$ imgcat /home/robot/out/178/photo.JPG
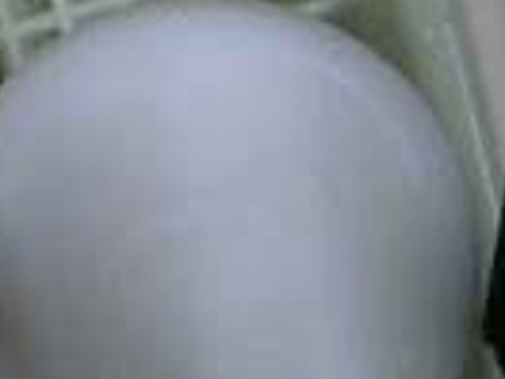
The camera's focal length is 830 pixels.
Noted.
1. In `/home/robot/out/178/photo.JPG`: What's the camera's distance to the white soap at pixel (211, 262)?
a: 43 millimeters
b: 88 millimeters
b
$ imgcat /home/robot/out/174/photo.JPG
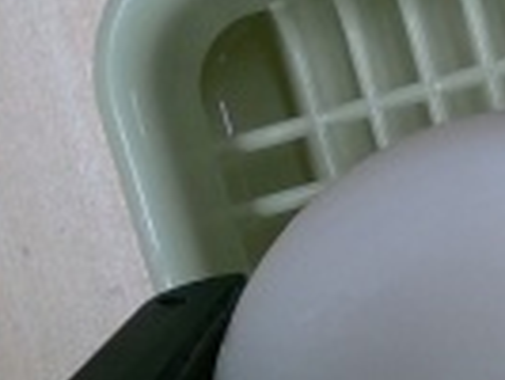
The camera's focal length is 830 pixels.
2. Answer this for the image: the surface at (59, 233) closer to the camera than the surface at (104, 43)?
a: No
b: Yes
a
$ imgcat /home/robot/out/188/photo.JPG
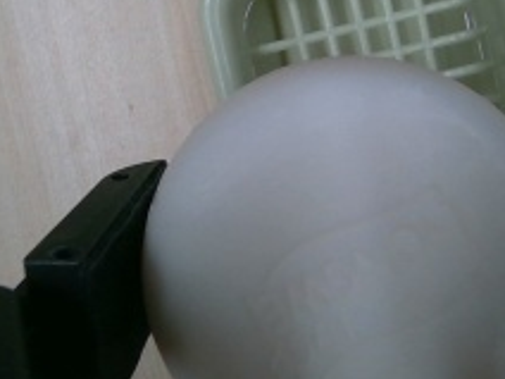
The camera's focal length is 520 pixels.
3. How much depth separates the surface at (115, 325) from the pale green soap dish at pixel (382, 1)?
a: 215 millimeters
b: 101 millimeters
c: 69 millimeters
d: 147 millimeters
c
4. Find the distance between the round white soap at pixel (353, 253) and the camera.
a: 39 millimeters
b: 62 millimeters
b
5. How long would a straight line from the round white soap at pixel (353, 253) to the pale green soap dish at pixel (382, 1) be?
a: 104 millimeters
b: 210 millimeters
a
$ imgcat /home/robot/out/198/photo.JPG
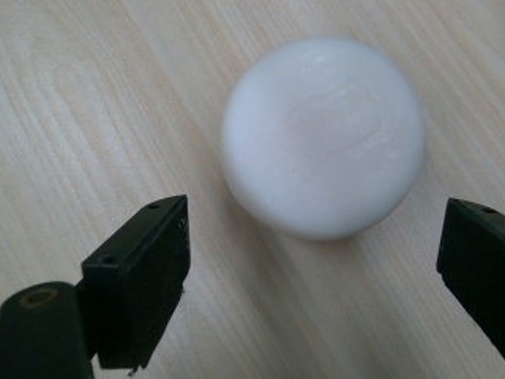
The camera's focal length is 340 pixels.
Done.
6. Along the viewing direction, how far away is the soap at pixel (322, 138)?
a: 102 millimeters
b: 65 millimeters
a
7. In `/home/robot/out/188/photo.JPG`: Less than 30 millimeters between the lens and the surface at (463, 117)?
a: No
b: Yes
a
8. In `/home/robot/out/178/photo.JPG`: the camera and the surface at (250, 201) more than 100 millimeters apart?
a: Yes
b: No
b
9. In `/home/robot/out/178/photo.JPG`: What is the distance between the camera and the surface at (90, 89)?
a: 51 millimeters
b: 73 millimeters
b
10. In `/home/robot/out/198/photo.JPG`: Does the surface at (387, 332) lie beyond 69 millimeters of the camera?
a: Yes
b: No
a
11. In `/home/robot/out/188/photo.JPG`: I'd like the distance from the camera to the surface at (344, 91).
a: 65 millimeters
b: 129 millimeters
a
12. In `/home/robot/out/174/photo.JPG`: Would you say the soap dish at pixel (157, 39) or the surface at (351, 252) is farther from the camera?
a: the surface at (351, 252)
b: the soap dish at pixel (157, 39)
b
